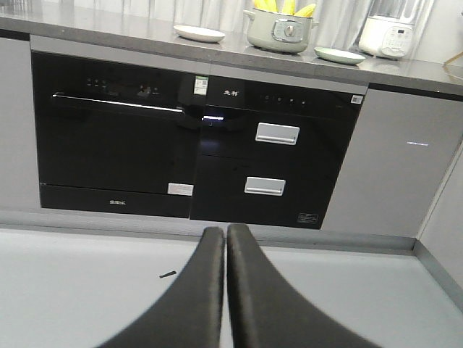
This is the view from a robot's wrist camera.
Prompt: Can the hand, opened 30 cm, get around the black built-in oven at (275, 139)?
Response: Nope

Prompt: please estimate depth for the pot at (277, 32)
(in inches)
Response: It's 55.6 in away.

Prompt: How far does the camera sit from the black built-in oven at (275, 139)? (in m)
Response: 1.438 m from the camera.

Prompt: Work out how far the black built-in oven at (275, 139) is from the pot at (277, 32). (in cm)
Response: My estimate is 41.9 cm.

